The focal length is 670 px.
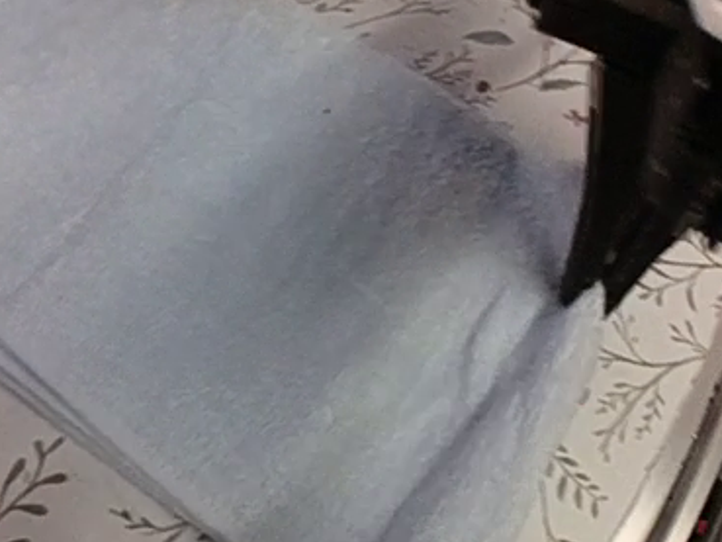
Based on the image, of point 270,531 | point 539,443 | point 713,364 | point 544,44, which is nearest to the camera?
point 270,531

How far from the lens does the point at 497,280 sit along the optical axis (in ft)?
0.73

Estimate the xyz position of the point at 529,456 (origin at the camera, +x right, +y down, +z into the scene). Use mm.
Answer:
(50, 56, 190)

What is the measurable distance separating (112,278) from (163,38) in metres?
0.11

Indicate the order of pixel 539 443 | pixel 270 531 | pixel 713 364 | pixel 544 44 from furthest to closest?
pixel 544 44 > pixel 713 364 > pixel 539 443 > pixel 270 531

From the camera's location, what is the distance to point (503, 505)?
18.3 centimetres

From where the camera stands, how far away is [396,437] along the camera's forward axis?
0.628 feet

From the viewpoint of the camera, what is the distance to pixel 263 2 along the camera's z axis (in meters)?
0.27

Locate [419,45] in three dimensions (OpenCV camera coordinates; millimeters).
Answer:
(26, -98, 280)

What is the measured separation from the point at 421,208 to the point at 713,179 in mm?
149

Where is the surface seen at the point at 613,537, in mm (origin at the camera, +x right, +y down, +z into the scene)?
(82, 86, 195)

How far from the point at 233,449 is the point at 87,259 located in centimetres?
7.5

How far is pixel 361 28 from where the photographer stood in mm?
277

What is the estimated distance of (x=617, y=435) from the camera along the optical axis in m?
0.21

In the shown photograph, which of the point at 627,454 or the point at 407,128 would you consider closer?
the point at 627,454

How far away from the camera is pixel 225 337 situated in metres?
0.20

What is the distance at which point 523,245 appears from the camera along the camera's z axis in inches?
9.11

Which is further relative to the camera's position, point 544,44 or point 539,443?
point 544,44

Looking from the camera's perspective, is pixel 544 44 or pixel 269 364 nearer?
pixel 269 364

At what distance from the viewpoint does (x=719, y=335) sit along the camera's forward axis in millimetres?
245

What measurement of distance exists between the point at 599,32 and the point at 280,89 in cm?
13.2

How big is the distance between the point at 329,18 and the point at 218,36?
51mm

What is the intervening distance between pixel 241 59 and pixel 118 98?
0.169ft
